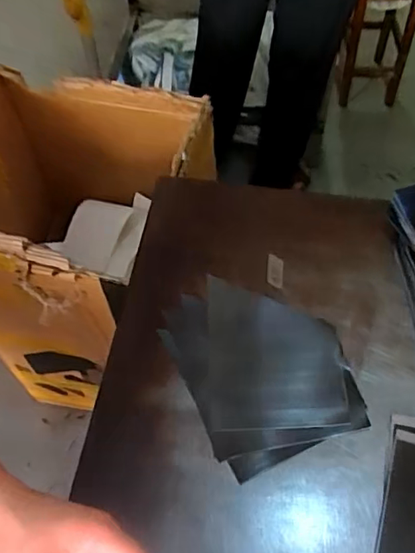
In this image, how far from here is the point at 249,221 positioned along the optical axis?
2.322ft

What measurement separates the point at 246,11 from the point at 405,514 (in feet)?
4.550

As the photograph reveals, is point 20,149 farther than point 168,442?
Yes

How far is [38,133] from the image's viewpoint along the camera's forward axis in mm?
1249

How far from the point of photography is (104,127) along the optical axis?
118.8 centimetres

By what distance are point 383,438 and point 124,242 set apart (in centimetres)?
96.2

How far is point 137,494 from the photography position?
0.470 m

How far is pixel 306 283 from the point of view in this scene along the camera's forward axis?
0.633 metres

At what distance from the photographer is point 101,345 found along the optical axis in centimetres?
105.7

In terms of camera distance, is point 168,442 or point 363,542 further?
point 168,442

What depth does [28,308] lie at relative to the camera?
1017 mm

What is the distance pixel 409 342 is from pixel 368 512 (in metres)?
0.203

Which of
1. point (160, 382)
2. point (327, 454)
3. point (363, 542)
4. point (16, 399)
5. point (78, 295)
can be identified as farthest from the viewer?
point (16, 399)

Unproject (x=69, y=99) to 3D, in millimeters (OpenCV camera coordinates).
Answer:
(-269, -339, 1155)

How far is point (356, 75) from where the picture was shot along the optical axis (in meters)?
2.113

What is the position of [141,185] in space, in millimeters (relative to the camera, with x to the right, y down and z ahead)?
(-148, -199, 1277)

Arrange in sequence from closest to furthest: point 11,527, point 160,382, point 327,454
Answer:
point 11,527
point 327,454
point 160,382

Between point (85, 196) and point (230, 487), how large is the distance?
1.006 meters

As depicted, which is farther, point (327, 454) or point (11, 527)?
point (327, 454)

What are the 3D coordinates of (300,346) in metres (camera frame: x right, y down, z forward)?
(0.102, 0.077, 0.563)

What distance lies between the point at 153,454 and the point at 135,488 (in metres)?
0.037

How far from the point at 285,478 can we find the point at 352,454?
0.236 feet

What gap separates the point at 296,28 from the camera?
1528mm
